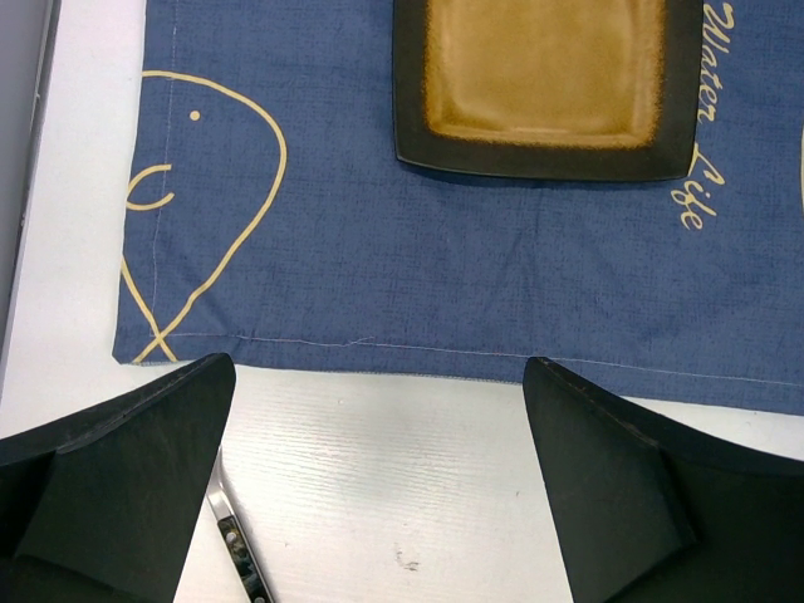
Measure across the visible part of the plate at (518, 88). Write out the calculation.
Real span ≈ 19.7 cm
Opposite edges: (395, 90), (697, 90)
Apparent span = 697 − 395 = 302 px
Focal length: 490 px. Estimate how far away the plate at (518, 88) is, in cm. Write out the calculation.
Depth = focal length × real span / apparent span = 490 × 19.7 / 302 = 32.0 cm
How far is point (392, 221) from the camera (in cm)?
32.4
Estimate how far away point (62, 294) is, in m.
0.32
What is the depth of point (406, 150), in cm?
30.7
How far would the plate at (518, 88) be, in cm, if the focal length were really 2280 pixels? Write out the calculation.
Depth = focal length × real span / apparent span = 2280 × 19.7 / 302 = 148.7 cm
